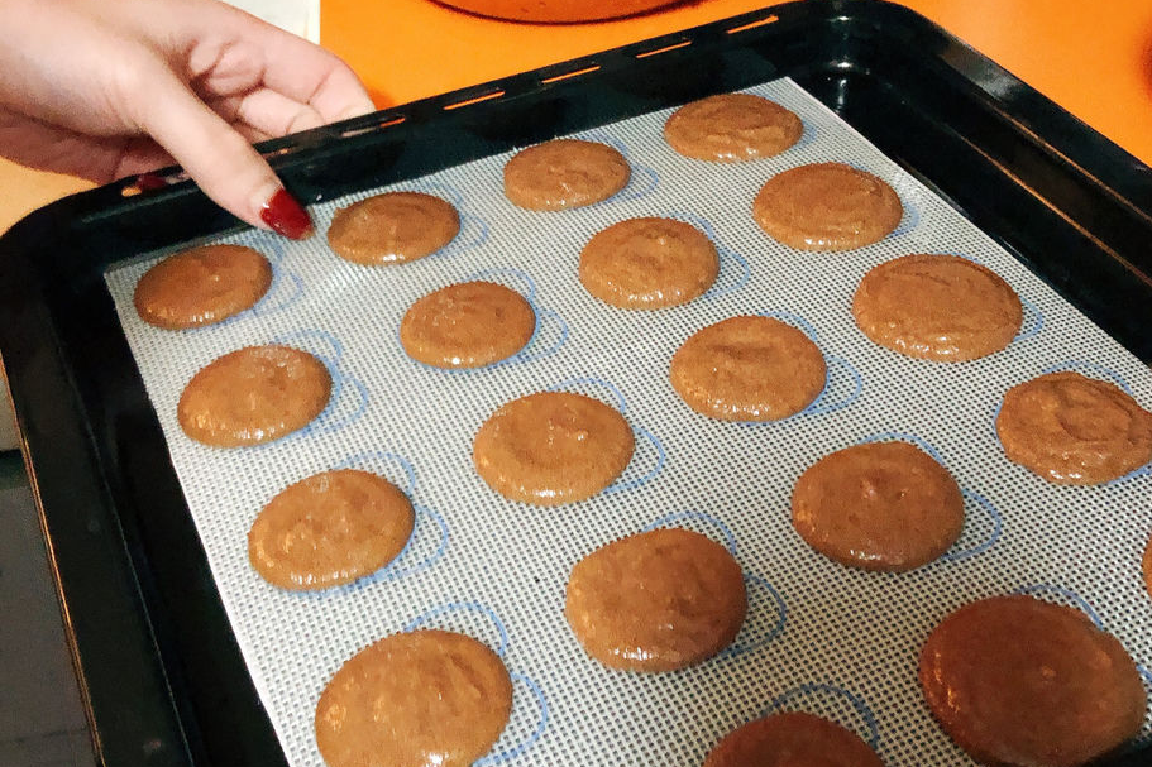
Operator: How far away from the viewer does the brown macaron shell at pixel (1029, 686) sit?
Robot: It's about 12 in away.
